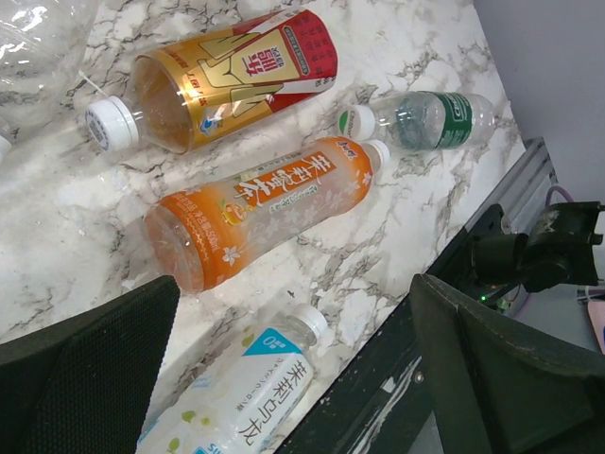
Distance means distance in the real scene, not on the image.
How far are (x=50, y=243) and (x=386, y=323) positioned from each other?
30.6cm

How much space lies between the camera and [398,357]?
1.388 ft

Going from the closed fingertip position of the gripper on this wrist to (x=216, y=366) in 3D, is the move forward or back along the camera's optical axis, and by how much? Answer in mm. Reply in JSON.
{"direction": "forward", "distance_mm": 119}

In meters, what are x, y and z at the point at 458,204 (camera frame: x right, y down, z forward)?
(0.201, -0.029, 0.523)

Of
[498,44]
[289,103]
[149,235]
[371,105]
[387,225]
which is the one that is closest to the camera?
[149,235]

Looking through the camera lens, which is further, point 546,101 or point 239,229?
point 546,101

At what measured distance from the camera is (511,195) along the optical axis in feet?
2.01

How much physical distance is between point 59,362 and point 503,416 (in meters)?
0.09

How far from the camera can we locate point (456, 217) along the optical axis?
1.700ft

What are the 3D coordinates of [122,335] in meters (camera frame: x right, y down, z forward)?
(-0.046, 0.028, 0.105)

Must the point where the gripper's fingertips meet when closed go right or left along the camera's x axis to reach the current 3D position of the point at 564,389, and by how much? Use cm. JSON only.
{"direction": "right", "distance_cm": 4.5}

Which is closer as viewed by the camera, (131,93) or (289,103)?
(131,93)

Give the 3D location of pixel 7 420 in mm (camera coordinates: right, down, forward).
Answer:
(-47, 31, 65)

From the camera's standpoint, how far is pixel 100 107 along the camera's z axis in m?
0.23

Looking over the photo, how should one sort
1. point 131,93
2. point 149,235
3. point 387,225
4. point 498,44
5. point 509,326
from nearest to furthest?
point 509,326 → point 131,93 → point 149,235 → point 387,225 → point 498,44

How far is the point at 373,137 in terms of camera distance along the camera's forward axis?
37.7 cm

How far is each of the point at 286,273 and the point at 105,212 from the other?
0.15 metres

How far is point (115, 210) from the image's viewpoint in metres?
0.27

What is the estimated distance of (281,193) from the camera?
27.7 cm

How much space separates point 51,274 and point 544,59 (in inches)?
27.71

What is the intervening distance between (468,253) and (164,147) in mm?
394

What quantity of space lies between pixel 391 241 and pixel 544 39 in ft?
1.43

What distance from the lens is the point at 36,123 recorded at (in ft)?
0.81

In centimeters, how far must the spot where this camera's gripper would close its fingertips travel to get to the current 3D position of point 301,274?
21.0

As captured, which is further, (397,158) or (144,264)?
(397,158)

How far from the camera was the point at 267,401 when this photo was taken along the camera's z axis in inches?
10.00

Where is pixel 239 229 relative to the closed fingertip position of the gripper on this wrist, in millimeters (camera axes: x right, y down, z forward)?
(-35, -19, 103)
